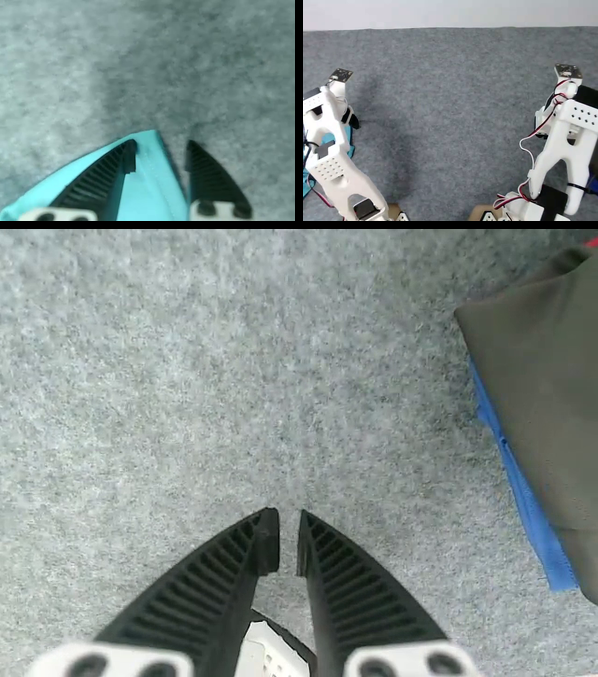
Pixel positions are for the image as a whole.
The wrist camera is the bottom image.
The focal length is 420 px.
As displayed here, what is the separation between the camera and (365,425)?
0.222 metres

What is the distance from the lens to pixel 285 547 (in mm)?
251

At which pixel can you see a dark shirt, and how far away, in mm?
[547,379], 159 mm

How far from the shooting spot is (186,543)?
25.1 centimetres

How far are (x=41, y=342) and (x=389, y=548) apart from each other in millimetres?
215

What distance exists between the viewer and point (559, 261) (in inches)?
6.72

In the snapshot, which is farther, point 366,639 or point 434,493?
point 434,493

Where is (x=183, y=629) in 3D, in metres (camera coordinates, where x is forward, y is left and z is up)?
(0.083, 0.024, -0.034)

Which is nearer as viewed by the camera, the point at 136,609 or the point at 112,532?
the point at 136,609

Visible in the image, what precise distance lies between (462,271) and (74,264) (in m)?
0.179

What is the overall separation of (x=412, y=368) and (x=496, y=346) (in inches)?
2.05

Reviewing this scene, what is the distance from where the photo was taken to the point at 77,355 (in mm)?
210

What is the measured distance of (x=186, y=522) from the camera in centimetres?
24.5

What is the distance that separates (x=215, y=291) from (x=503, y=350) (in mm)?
129

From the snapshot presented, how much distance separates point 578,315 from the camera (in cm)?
15.2

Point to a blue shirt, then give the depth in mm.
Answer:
(523,499), 205 mm

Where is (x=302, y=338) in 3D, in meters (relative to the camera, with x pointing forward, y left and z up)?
(0.206, 0.003, 0.056)

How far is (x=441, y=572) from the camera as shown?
0.255m
